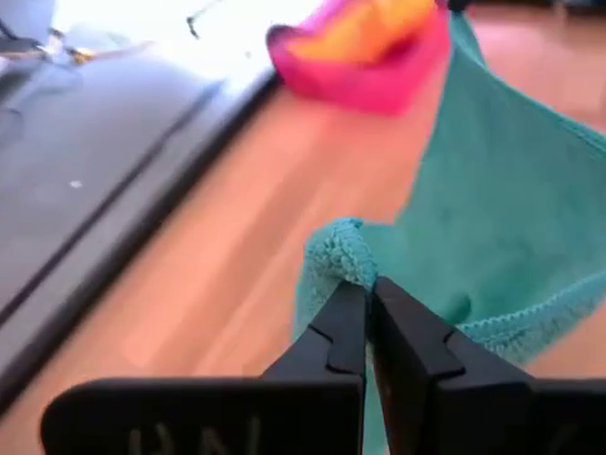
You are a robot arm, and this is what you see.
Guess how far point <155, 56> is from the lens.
approx. 8.2 feet
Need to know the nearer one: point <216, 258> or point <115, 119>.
point <216, 258>
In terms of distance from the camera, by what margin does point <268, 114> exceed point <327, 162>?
approx. 0.3 feet
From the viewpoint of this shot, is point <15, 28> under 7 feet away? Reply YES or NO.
NO
